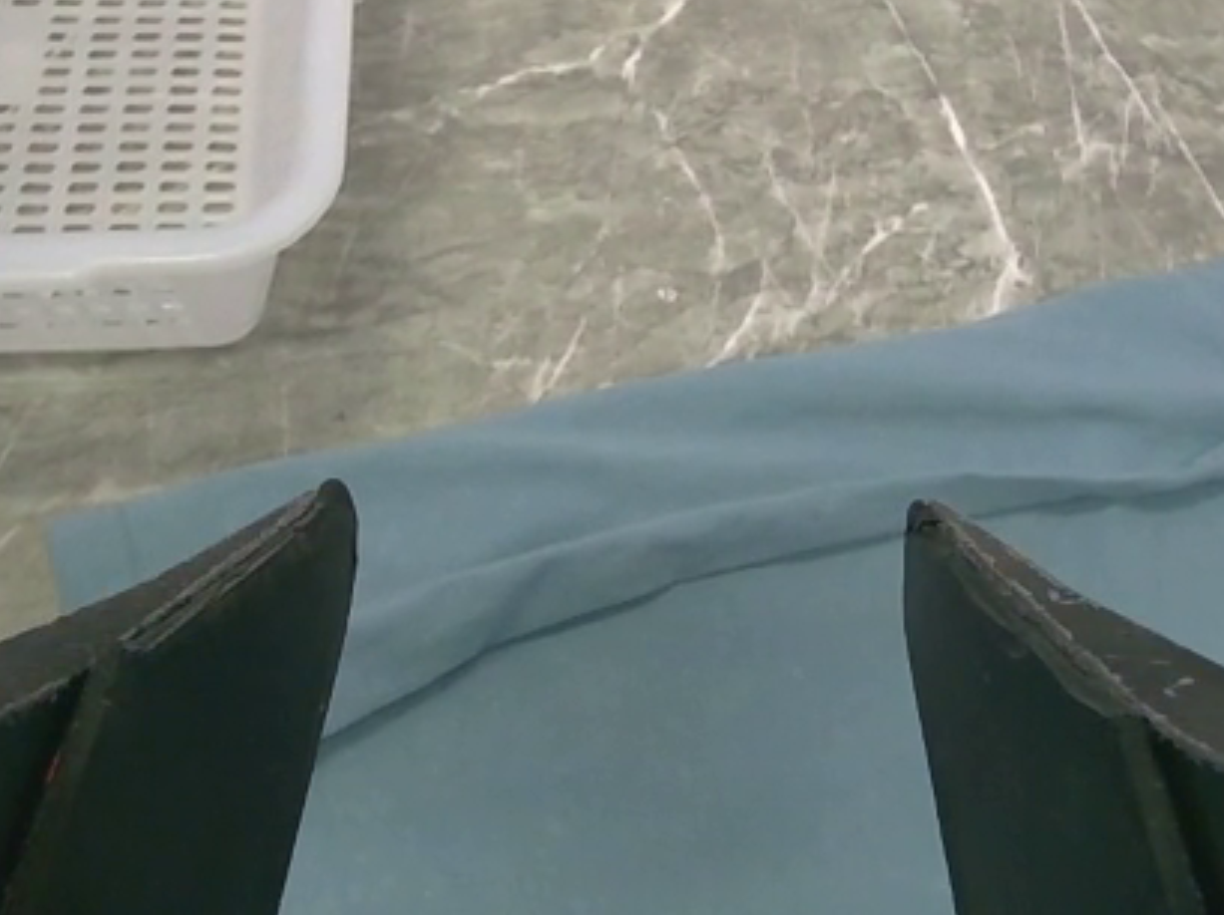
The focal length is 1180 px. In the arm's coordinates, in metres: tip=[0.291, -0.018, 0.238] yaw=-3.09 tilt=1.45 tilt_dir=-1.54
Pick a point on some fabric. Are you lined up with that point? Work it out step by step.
Fabric: at (632, 856)
Spot straight below the gripper: (535, 861)
Gap right in the picture: about 0.028 m
Gap up in the picture: about 0.003 m
Picture right, in the arm's axes = (cos(yaw), sin(yaw)) = (cos(-3.09), sin(-3.09)) = (-0.999, -0.052)
Picture up, in the arm's axes = (-sin(yaw), cos(yaw)) = (0.052, -0.999)
Move = gap right * picture right + gap up * picture up = 0.028 * (-0.999, -0.052) + 0.003 * (0.052, -0.999) = (-0.028, -0.004) m
New position = tip + move = (0.291, -0.018) + (-0.028, -0.004) = (0.263, -0.022) m
Distance to move = sqrt((-0.028)^2 + (-0.004)^2) = 0.028 m
Lined up (within 0.02 m)? 0.028 >= 0.02, so no
